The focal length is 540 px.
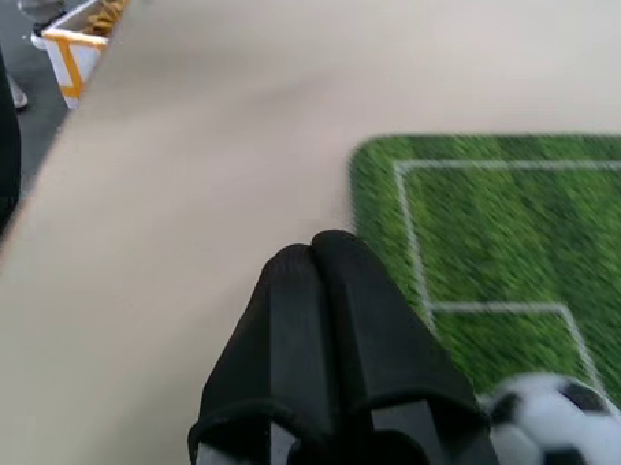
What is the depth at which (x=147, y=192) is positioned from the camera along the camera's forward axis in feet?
0.477

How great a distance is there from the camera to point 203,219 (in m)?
0.140

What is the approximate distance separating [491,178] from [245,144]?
7.1 cm

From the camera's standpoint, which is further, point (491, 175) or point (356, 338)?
point (491, 175)

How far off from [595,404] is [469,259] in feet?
0.157

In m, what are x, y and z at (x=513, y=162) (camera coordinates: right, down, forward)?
(0.058, -0.020, 0.156)

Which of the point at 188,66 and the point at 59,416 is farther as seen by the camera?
the point at 188,66

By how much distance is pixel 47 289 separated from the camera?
0.121m

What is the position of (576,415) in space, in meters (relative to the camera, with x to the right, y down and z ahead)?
(0.043, 0.029, 0.088)

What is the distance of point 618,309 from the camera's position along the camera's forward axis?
12.4cm

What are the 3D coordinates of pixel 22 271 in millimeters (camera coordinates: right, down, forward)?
(-67, 9, 123)

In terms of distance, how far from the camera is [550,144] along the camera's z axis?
0.161m

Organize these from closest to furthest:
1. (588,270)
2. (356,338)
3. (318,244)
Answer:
(356,338), (318,244), (588,270)

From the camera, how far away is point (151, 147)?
159 mm

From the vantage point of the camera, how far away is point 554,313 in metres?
0.122

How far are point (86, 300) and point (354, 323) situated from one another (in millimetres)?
76

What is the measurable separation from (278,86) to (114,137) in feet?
0.190

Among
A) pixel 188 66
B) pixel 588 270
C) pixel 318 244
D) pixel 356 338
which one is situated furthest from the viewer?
pixel 188 66

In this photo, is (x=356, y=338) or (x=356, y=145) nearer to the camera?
(x=356, y=338)

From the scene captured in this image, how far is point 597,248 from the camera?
0.135 m

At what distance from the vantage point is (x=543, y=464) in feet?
0.283

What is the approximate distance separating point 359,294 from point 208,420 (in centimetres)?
2.5

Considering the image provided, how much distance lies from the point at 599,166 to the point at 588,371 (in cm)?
6.8
